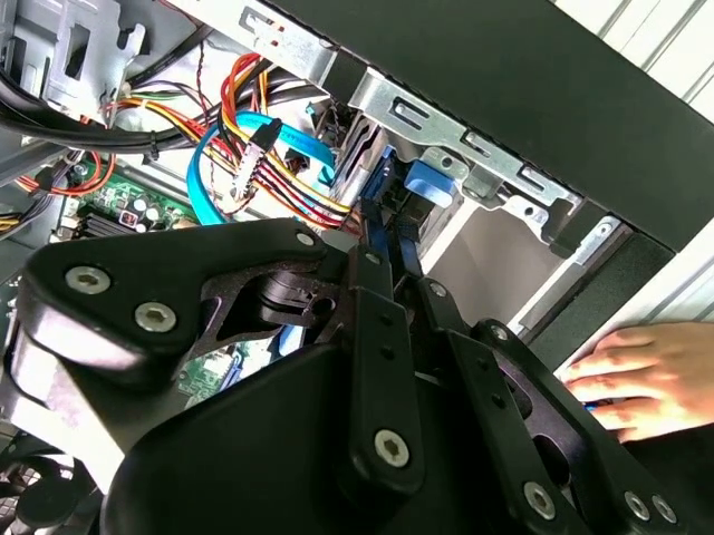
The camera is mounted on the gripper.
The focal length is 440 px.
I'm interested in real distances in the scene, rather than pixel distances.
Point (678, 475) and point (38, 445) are 0.565 metres apart.
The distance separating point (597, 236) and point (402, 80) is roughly 0.088 metres.
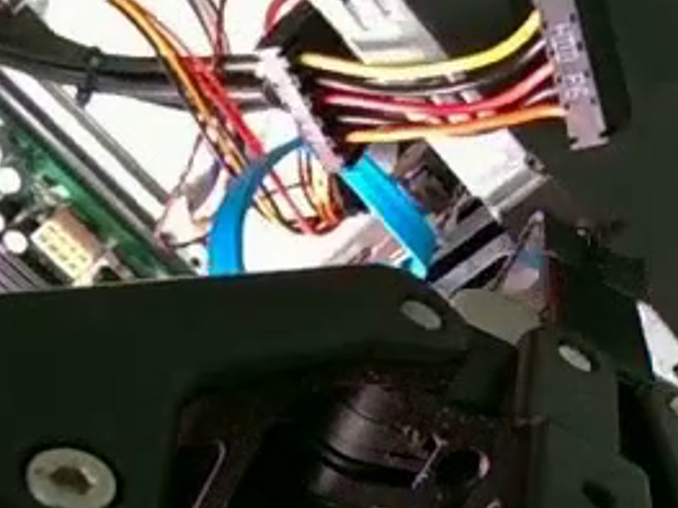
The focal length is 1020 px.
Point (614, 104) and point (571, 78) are 0.009 metres apart.
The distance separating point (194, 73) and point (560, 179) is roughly 0.131 metres.
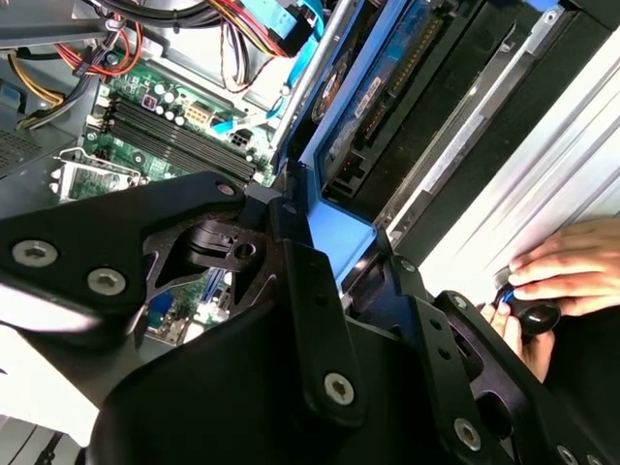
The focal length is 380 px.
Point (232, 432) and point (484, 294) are 0.442 metres apart.
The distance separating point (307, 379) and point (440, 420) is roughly 0.027 metres.
